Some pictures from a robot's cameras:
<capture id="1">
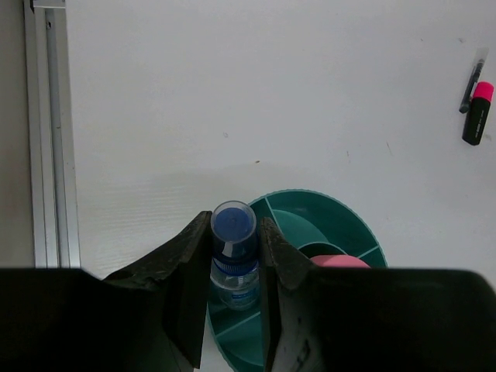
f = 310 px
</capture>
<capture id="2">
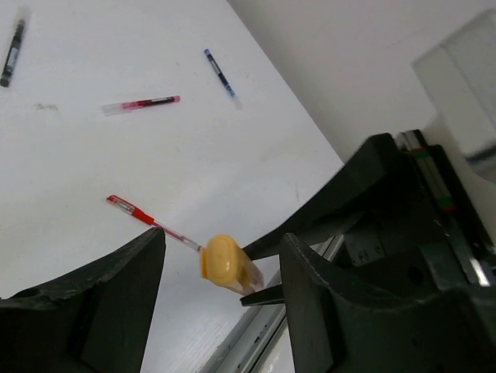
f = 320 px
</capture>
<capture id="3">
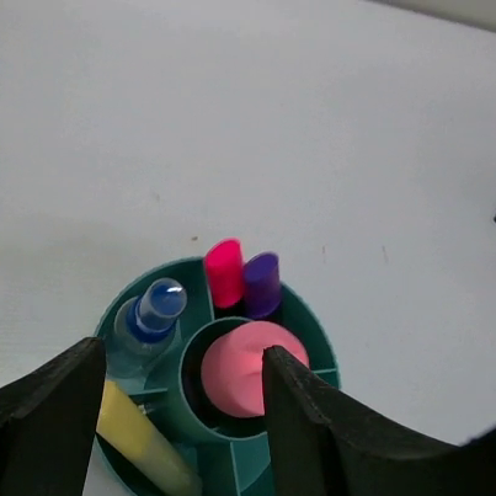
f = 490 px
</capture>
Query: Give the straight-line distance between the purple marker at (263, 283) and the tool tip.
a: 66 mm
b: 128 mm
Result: b
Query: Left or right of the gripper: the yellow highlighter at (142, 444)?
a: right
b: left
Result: b
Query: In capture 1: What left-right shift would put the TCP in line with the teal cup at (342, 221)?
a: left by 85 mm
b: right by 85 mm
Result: b
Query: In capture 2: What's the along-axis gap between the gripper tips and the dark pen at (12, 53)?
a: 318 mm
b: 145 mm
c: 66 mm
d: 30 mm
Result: a
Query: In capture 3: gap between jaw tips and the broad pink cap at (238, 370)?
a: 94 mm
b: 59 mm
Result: b
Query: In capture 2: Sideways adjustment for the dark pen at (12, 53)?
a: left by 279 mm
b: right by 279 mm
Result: a
